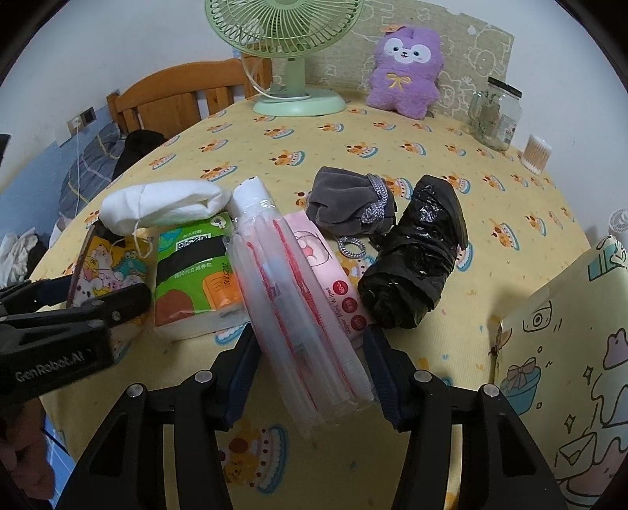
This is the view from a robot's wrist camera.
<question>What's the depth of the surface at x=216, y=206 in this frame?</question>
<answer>0.135 meters or so.</answer>
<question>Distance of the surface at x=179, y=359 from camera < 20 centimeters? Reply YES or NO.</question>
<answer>YES.</answer>
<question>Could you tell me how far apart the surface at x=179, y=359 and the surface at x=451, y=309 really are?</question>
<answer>The distance is about 0.164 meters.</answer>
